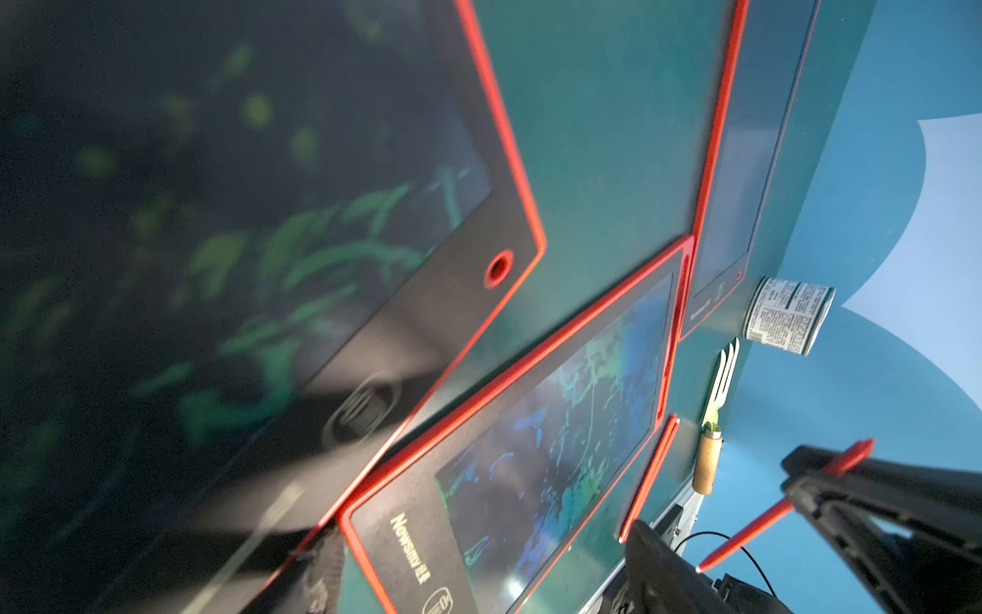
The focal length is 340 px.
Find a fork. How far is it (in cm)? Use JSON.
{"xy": [728, 356], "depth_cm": 37.7}
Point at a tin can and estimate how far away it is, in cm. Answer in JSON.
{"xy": [789, 305], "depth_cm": 36.4}
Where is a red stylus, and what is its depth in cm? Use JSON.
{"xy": [670, 431], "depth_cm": 30.6}
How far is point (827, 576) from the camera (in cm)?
52.7
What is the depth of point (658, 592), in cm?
7.5
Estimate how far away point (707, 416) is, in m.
0.40
